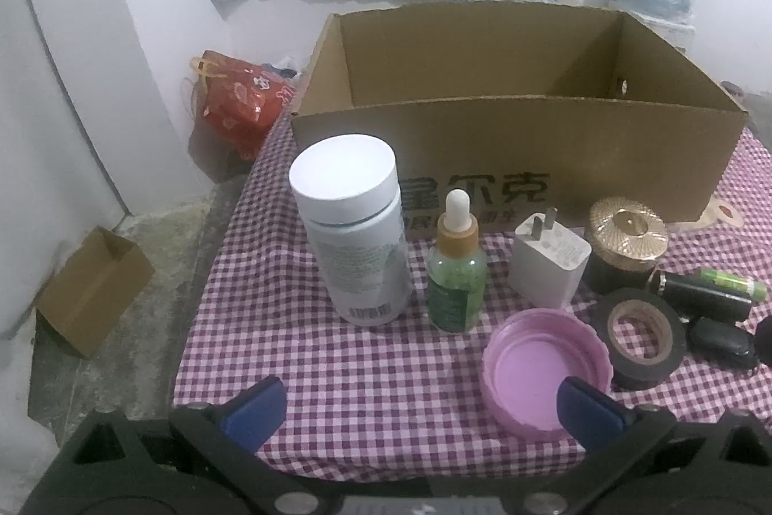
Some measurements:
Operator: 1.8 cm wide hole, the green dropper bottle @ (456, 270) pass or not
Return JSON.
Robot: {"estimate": false}
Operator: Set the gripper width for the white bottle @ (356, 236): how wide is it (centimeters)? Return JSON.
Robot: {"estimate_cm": 5.2}
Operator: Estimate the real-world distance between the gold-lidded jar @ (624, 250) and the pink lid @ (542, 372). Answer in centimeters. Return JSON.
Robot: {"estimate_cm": 9.5}
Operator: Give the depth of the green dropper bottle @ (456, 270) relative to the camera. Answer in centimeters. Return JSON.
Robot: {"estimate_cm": 22.9}
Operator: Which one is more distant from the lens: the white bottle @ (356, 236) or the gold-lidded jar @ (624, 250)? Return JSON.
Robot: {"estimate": "gold-lidded jar"}
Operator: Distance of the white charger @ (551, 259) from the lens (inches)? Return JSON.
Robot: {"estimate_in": 9.7}
